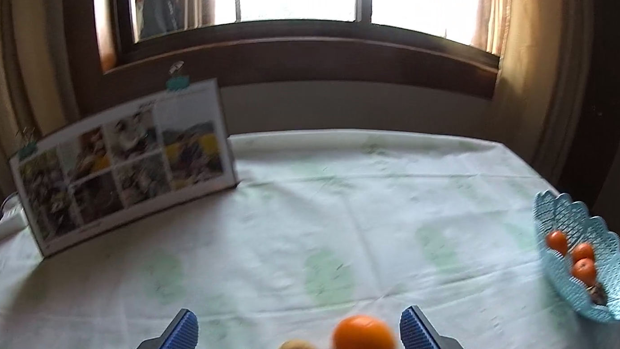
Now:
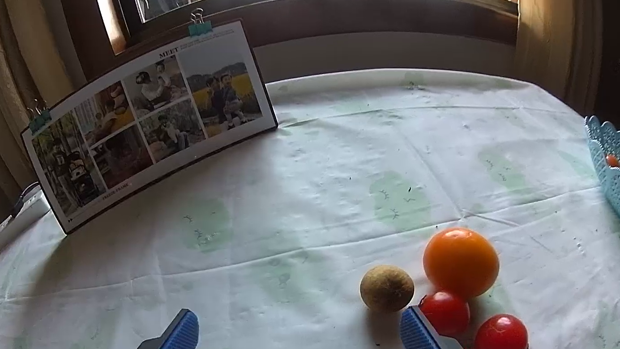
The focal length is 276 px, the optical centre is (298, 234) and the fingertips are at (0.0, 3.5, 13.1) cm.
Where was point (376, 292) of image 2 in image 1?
out of view
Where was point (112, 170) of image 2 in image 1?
[88, 208]
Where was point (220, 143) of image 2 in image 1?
[184, 195]
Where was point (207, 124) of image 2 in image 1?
[174, 177]
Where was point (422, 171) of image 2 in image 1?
[356, 248]
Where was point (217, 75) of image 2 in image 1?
[188, 133]
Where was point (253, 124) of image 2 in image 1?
[216, 181]
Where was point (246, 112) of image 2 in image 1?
[210, 169]
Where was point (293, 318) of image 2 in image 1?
out of view
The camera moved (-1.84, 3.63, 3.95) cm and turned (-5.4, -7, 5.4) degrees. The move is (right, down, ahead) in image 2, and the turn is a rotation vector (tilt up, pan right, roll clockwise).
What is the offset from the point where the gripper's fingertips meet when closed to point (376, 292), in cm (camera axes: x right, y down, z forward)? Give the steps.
Same point in image 1: out of view, so can't triangulate
Estimated depth: about 13.0 cm
Right of the camera: about 3.9 cm
Down from the camera: about 2.8 cm
Offset = (right, down, depth) - fingertips = (3.9, 2.8, 13.0) - (0.0, 3.5, 13.1) = (3.9, -0.7, -0.1) cm
Is that point where the fingertips would close? maybe
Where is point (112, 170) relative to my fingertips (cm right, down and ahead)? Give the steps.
Same point in image 1: (88, 208)
Lens distortion: too large to triangulate
Estimated depth: about 24.9 cm
Right of the camera: about -20.6 cm
Down from the camera: about -7.1 cm
Offset = (right, down, depth) - fingertips = (-20.6, -7.1, 24.9) - (0.0, 3.5, 13.1) = (-20.6, -10.6, 11.8) cm
Is that point where the fingertips would close? no
